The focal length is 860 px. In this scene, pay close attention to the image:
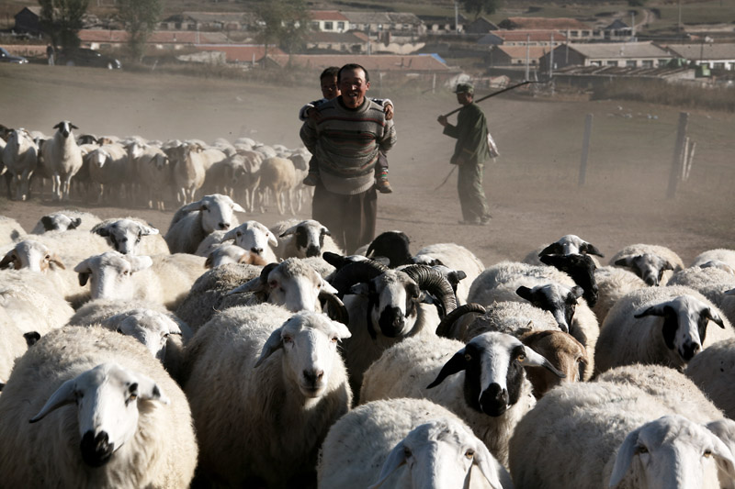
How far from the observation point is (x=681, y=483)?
10.2 feet

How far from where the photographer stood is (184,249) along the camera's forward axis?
10531 millimetres

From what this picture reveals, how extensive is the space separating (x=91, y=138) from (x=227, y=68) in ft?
103

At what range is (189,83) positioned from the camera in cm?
4616

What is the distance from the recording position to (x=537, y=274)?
7508 millimetres

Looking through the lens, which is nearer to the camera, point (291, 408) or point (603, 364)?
point (291, 408)

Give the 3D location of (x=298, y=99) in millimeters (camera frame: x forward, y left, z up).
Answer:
(42625, 3426, 7169)

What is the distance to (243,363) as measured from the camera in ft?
17.5

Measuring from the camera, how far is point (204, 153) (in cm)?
1897

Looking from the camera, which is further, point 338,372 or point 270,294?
point 270,294

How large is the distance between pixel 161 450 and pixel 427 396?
1.50 meters

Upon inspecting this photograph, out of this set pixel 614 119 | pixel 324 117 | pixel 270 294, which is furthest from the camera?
pixel 614 119

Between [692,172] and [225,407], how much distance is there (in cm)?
1980

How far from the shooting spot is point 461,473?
330 centimetres

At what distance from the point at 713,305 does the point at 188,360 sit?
13.3 feet

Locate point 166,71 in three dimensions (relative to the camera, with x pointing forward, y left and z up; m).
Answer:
(52.16, 12.13, 10.49)

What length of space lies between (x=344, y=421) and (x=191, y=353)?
184cm

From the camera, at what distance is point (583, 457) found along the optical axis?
3955 mm

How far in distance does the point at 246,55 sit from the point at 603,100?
34.0 metres

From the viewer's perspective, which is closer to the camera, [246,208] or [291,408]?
[291,408]

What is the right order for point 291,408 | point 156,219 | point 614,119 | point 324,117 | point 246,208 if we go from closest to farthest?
point 291,408 → point 324,117 → point 156,219 → point 246,208 → point 614,119

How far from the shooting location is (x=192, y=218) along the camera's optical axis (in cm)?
1071

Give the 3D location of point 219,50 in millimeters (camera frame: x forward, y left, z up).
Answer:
(66688, 11465, 14979)
